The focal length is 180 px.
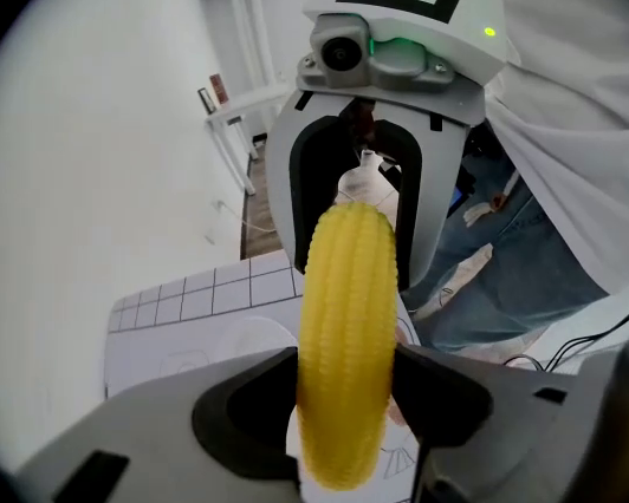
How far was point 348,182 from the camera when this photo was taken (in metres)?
1.390

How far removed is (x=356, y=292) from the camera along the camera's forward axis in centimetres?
8.3

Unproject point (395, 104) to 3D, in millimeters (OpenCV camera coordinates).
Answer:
(37, -74, 69)

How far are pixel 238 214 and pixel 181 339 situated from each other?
1160mm

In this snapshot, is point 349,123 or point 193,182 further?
point 193,182

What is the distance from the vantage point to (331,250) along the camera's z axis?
0.081 m

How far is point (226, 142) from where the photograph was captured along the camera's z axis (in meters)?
1.155

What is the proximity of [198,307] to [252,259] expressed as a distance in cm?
11.6

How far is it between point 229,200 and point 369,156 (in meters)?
1.284

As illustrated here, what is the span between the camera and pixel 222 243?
94.1 centimetres

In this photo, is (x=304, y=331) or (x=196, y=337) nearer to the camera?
(x=304, y=331)

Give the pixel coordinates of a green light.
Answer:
(371, 47)

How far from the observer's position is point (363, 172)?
1429 mm

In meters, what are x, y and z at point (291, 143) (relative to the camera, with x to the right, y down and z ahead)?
(-0.014, -0.060, 0.093)

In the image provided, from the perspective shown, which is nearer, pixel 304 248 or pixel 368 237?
pixel 368 237

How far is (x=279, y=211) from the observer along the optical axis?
103 mm

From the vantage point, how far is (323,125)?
0.085m

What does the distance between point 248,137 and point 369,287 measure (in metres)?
2.314
